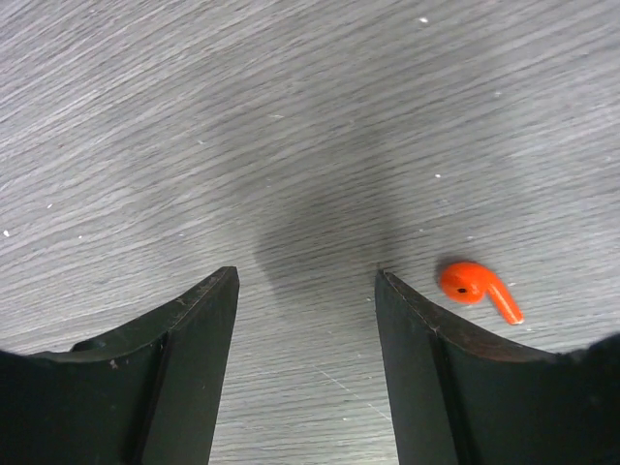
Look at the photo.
- What distance separates point (23, 364) from the camera?
A) 6.0 centimetres B) 4.2 centimetres
- B) 4.2 centimetres
- How distant is point (548, 52) from point (355, 439)?
A) 11.1 centimetres B) 17.1 centimetres C) 7.2 centimetres D) 26.4 centimetres
- B) 17.1 centimetres
- Point (264, 126) from point (598, 122), distance?
A) 23.6 centimetres B) 16.4 centimetres C) 11.5 centimetres D) 8.0 centimetres
- C) 11.5 centimetres
- camera to point (598, 122) distance pls
A) 6.0 centimetres B) 12.1 centimetres
- B) 12.1 centimetres
- How far off is point (192, 433) from whoever took this picture?
A) 9.4 centimetres B) 17.3 centimetres C) 5.1 centimetres D) 31.9 centimetres
- A) 9.4 centimetres
- As seen in the photo, which lies farther from the camera: point (548, 52) or point (356, 356)?
A) point (548, 52) B) point (356, 356)
- B) point (356, 356)
